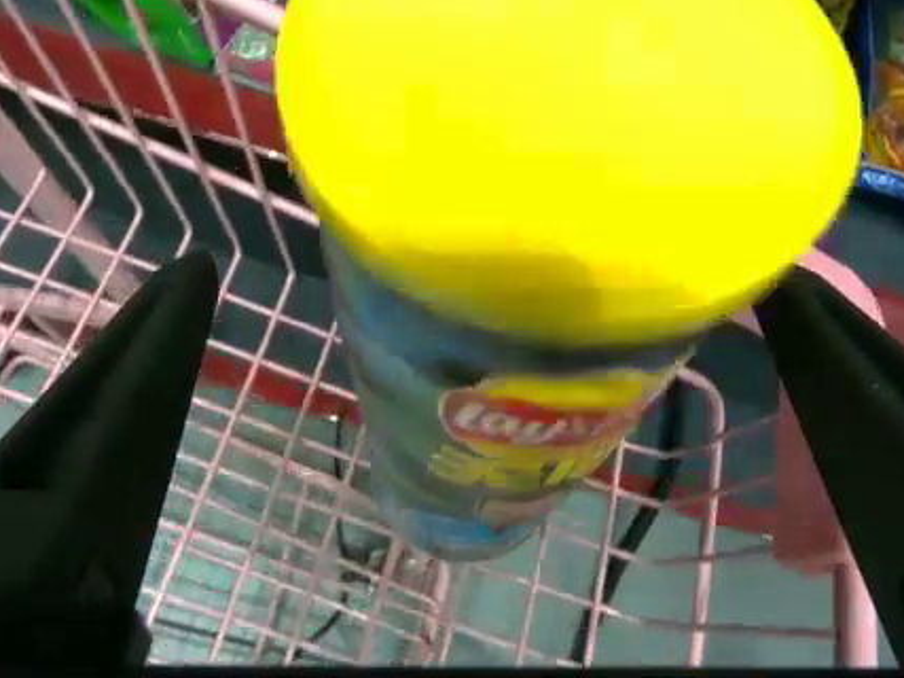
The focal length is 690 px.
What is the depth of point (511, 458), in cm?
12.3
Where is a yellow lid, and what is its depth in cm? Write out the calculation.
Pixel: (568, 83)
Opposite edges: (286, 130), (860, 130)
Apparent span = 860 - 286 = 574 px
Physical span ≈ 7.2 cm
Distance = focal length · physical span / apparent span = 690 · 7.2 / 574 = 8.7 cm
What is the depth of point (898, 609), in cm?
8.6
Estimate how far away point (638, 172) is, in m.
0.08
